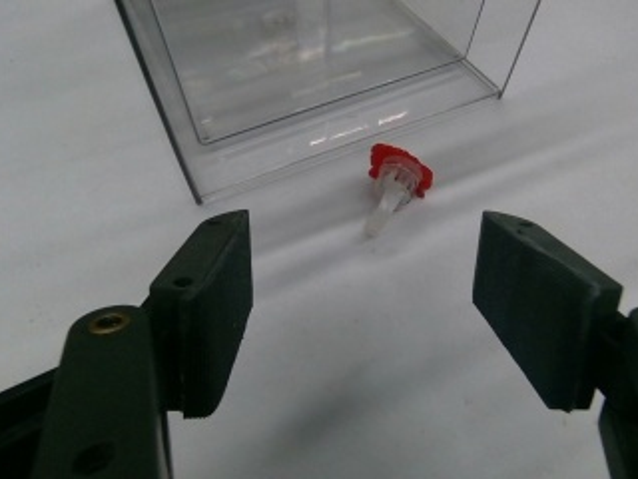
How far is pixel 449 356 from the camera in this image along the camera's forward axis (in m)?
0.14

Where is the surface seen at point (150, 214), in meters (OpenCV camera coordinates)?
(-0.066, -0.010, 0.173)

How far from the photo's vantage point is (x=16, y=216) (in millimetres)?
175

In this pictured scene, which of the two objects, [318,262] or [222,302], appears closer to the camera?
[222,302]

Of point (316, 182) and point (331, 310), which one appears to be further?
point (316, 182)

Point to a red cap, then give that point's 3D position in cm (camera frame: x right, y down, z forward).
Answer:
[397, 180], at (3.1, -2.3, 17.1)

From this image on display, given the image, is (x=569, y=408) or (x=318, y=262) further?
(x=318, y=262)

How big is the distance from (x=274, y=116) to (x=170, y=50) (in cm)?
7.9

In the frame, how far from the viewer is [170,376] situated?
7.6 cm

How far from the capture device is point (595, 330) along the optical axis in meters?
0.07

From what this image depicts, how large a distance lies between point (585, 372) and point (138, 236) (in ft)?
0.49

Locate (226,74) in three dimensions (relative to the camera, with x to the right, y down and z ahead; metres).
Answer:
(-0.047, -0.083, 0.221)

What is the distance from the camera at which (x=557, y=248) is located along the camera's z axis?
84 mm

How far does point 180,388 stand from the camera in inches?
2.99

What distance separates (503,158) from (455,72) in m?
0.06

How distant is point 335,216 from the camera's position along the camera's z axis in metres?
0.17

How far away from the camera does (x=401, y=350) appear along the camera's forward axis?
0.14 m

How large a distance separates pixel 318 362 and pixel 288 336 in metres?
0.01
